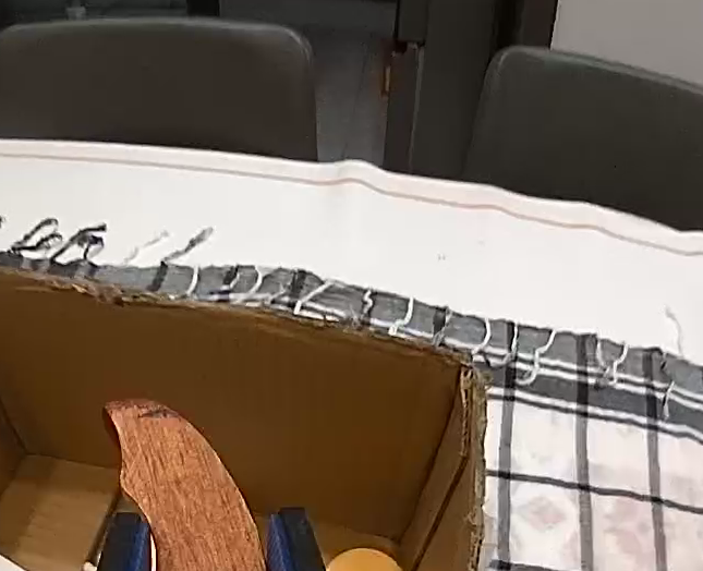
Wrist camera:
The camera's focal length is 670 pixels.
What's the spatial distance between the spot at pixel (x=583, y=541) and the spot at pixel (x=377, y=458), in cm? Approx. 15.5 cm
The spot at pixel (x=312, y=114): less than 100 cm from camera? Yes
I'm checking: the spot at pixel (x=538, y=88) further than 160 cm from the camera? No
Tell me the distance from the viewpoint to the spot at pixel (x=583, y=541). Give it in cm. Approx. 35.0 cm
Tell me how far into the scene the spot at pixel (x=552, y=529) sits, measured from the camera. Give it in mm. Approx. 355 mm
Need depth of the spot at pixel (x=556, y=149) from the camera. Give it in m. Approx. 0.644 m
